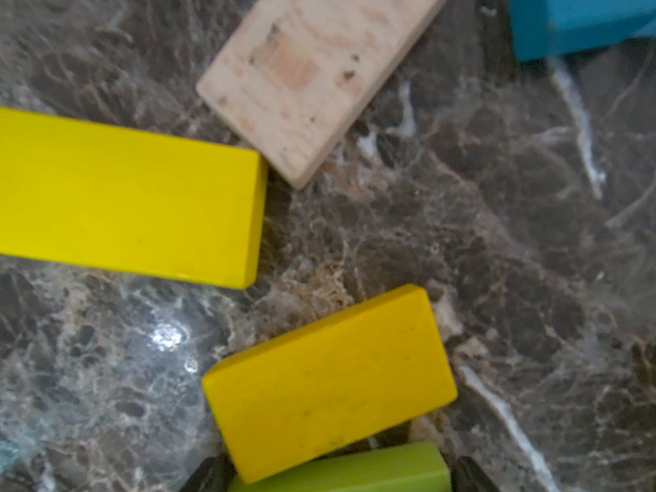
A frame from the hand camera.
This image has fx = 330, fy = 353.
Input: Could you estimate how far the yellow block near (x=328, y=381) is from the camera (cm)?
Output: The depth is 8.3 cm.
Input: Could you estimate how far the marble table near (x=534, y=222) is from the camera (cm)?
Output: The depth is 9.4 cm.
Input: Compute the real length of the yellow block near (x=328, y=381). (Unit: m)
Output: Around 0.059 m, longest side.
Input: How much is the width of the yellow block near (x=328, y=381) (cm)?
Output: 3.1 cm or so.
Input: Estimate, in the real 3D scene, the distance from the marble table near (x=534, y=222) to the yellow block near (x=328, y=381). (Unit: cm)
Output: They're about 7.1 cm apart.
